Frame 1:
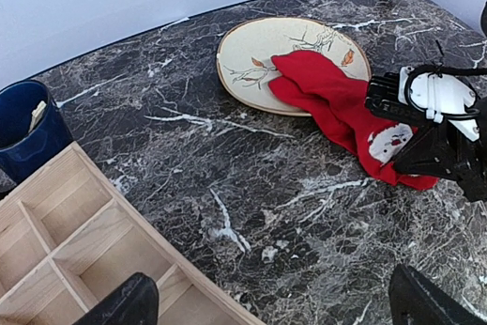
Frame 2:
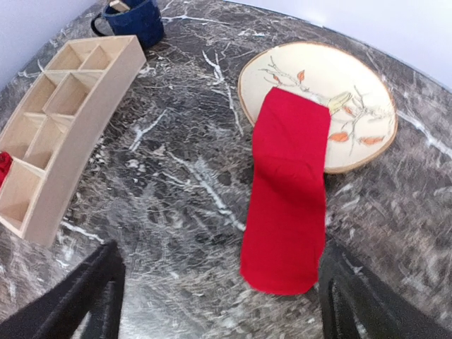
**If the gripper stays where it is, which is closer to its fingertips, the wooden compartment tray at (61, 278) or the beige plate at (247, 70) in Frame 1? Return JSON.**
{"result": "wooden compartment tray"}

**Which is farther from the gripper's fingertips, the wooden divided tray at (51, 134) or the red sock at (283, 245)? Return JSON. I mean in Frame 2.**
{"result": "wooden divided tray"}

